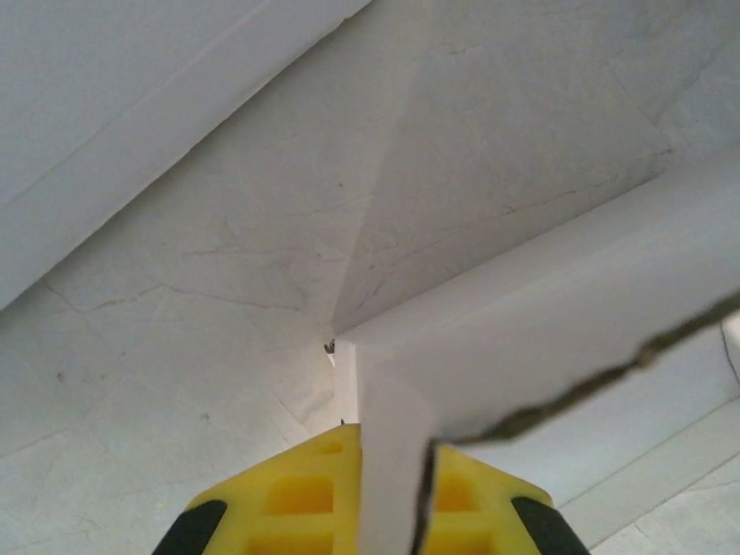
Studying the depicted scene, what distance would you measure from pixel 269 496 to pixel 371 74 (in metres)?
0.190

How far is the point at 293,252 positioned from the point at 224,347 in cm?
5.1

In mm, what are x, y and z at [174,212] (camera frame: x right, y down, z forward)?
(-81, -29, 194)

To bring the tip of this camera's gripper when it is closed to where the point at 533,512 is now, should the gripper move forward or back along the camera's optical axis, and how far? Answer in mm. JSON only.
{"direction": "back", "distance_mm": 33}

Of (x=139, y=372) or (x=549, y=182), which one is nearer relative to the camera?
(x=139, y=372)

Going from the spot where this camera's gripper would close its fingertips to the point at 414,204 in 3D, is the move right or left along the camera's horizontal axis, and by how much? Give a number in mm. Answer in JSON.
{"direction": "right", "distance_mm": 23}

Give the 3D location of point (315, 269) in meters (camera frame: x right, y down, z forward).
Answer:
(-0.022, -0.004, 0.206)

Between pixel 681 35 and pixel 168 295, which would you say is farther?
pixel 681 35

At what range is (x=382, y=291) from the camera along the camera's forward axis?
0.695 feet

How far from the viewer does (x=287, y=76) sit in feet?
0.658

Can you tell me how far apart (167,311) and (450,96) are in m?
0.162

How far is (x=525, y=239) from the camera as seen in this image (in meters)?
0.225

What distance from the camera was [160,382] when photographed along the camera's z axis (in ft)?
0.639

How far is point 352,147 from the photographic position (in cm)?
20.7

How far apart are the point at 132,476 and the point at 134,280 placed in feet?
0.278

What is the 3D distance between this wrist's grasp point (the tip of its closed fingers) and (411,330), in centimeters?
12.2

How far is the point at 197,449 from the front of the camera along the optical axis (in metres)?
0.198

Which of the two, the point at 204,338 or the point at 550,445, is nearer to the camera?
the point at 204,338

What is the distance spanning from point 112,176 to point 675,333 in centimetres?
27.7

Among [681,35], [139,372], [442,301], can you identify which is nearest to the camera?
[139,372]

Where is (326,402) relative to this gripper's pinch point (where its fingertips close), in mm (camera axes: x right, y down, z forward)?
(-18, 22, 116)

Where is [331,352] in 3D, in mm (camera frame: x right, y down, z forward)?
(-15, 33, 208)

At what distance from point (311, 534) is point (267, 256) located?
0.154 metres

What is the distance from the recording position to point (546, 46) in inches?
8.79

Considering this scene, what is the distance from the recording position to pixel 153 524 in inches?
7.70

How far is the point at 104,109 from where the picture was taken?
0.562 feet

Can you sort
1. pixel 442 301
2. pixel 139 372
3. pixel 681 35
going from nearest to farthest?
1. pixel 139 372
2. pixel 442 301
3. pixel 681 35
